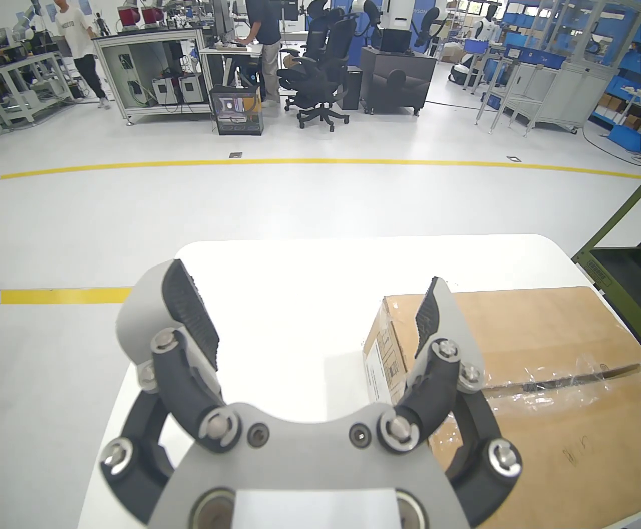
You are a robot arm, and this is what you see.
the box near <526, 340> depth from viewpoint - 275 mm.
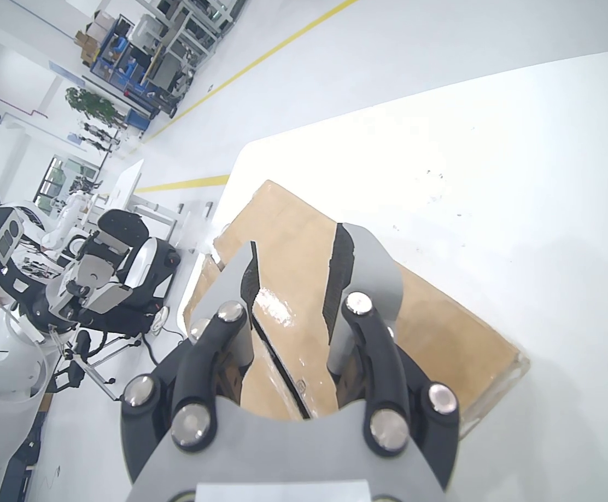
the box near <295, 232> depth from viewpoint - 270 mm.
